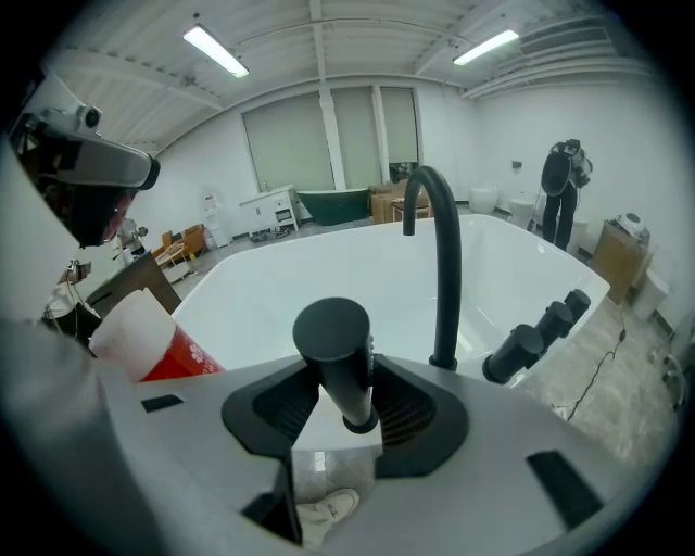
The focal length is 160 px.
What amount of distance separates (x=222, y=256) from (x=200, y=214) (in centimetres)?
155.6

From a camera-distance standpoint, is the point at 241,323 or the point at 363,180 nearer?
the point at 241,323

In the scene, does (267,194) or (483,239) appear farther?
(267,194)

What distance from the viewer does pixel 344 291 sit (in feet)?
2.839

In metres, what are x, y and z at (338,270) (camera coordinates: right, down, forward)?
(-0.052, -0.022, 0.826)

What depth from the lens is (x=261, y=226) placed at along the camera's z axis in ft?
9.550

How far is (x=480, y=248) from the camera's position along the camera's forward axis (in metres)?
0.767

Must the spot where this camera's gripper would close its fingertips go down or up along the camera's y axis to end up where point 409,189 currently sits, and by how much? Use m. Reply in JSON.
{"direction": "up", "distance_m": 0.206}

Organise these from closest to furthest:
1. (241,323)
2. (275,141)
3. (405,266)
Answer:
(241,323)
(405,266)
(275,141)

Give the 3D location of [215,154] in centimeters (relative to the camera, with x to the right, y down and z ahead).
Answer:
(-283.8, -257.6, 244.9)

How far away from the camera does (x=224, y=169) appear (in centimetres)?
266.0

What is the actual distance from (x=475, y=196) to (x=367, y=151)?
2.364m

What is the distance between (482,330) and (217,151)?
190.36 inches

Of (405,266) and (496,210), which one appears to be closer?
(405,266)

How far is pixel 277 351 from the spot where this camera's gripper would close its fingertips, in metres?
0.856

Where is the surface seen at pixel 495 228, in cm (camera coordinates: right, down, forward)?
(78.4, -24.9, 68.5)

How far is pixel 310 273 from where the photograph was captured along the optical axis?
813mm

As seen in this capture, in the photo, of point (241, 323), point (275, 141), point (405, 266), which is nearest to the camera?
point (241, 323)

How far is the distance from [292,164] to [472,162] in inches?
158.74

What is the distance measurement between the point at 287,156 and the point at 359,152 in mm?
1480

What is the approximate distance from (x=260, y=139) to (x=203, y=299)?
3.679m

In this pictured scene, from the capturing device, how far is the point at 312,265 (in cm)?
80.2

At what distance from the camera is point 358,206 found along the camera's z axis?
2.860m

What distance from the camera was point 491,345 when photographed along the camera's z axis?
1.895ft

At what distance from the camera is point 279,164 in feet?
9.391

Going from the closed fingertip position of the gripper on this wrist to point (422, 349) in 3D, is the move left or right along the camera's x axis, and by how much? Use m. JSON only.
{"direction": "right", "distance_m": 0.373}

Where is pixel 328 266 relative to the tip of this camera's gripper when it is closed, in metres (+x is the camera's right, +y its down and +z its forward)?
(-0.093, -0.096, 0.705)
